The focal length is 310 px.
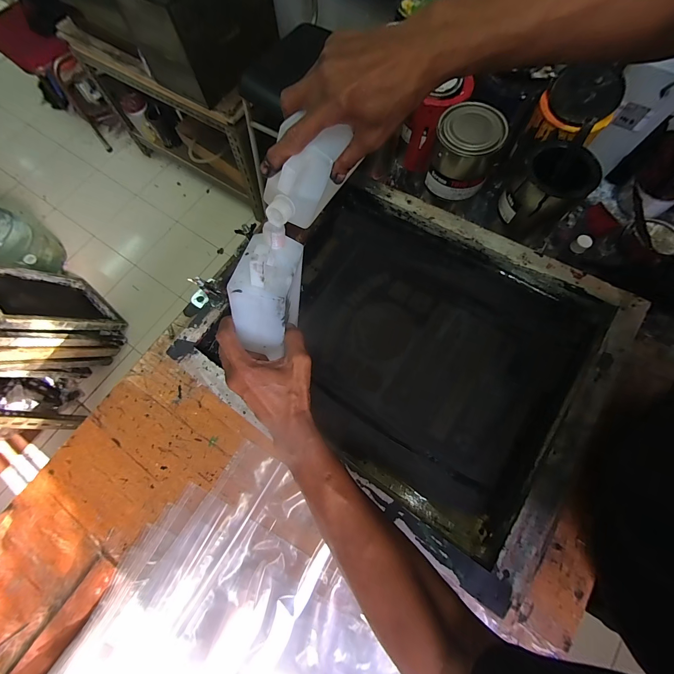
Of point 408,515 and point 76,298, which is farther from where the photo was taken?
point 76,298

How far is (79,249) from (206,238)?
647 mm

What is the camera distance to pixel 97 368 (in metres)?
1.292

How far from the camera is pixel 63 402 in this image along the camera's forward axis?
4.040ft

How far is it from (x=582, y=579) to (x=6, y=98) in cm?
272.3

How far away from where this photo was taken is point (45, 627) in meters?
0.422

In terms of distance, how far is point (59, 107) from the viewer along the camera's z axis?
162.6 cm

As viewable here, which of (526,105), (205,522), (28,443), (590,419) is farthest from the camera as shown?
(28,443)

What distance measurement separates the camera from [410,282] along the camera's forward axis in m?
0.552

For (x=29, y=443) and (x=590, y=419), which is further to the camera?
(x=29, y=443)

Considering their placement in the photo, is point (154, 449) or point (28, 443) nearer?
point (154, 449)

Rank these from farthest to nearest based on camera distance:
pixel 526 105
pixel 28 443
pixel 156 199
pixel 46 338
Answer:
pixel 156 199, pixel 28 443, pixel 46 338, pixel 526 105

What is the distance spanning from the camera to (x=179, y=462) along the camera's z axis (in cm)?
49.0

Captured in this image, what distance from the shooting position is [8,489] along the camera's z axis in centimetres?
116.1

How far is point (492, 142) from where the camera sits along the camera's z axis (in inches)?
18.94

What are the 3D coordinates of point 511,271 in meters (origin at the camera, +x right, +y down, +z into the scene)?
(0.285, -0.107, 0.513)

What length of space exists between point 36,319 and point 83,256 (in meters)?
0.660

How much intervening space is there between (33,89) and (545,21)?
2.457 m

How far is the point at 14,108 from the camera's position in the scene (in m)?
1.563

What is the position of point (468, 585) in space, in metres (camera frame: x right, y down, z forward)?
(0.152, 0.288, 0.366)

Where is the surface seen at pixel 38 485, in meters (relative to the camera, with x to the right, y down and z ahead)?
(-0.458, 0.228, 0.483)

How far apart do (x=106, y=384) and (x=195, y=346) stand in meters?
1.106

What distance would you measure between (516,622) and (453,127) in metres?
0.700
